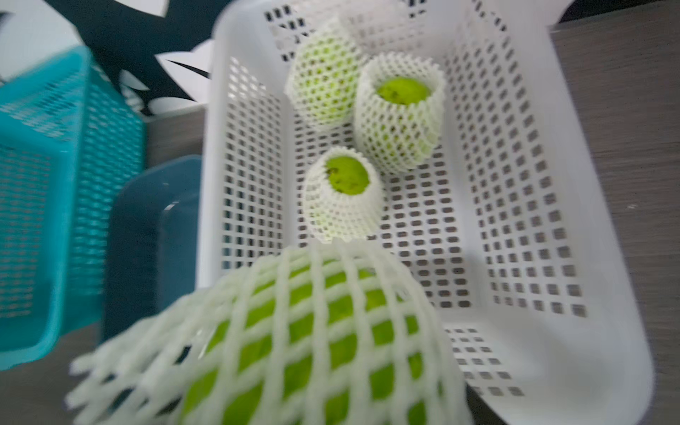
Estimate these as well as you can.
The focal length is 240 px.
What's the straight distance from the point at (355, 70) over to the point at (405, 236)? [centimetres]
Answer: 16.1
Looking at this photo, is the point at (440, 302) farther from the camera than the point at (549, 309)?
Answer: Yep
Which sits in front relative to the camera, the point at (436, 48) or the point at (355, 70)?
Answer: point at (355, 70)
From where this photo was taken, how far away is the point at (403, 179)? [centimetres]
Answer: 26.6
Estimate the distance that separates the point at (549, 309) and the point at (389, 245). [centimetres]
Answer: 13.0
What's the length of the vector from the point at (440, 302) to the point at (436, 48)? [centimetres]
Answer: 25.3
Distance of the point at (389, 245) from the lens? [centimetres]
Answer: 25.8
